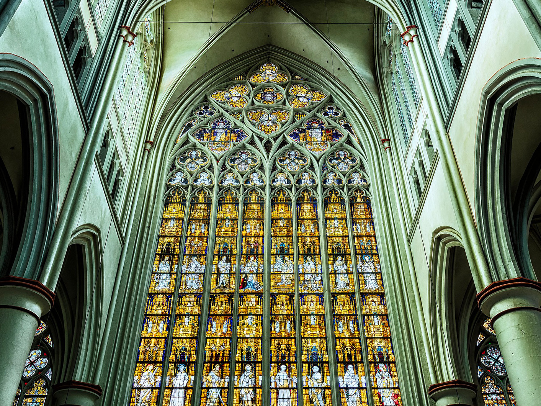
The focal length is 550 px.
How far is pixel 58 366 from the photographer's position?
38.7 ft

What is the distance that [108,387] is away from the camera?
10974 millimetres

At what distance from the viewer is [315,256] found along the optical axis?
13755 mm

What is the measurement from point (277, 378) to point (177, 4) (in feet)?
38.4

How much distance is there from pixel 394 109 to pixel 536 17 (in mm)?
8638

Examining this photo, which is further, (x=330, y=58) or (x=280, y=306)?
(x=330, y=58)

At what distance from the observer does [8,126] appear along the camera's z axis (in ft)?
29.0

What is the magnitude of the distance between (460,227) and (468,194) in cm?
61

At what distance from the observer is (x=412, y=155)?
13.2 m

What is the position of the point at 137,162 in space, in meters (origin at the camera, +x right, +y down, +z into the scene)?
(-3.48, -1.05, 14.43)

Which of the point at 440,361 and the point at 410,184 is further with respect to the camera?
the point at 410,184

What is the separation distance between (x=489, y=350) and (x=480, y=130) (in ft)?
20.1

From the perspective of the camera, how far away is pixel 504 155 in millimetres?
8586

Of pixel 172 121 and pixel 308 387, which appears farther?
pixel 172 121

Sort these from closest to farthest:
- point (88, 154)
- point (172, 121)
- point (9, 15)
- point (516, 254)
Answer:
point (9, 15), point (516, 254), point (88, 154), point (172, 121)

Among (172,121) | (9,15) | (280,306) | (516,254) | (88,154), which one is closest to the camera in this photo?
(9,15)

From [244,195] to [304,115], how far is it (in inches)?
155

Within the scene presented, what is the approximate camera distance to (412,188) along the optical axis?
42.7 feet

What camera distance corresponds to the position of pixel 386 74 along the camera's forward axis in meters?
16.2

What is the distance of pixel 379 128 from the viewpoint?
1593 centimetres

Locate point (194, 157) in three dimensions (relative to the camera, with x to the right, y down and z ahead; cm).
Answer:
(-224, -132, 1621)

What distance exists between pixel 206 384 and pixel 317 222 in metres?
5.13

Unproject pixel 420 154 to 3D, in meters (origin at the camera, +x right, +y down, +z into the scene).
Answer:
(3.38, -1.09, 12.51)
